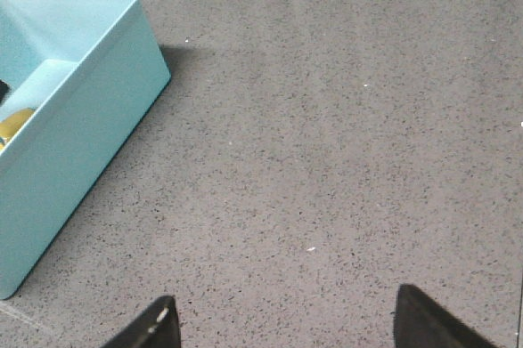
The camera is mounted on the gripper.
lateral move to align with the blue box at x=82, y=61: left by 19 cm
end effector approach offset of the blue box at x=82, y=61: 32 cm
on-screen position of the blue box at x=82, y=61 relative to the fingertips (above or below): above
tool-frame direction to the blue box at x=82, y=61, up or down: up
